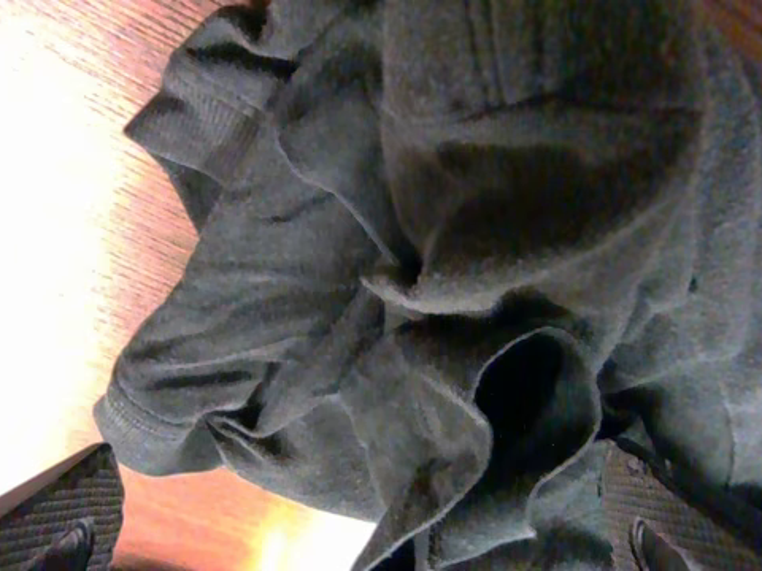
the grey cotton garment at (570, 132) left/right from fingers ... right 1.5 inches
Wrist image vertical direction from the tool axis for the grey cotton garment ... up
remaining TCP advance to the grey cotton garment ... 1.0 inches
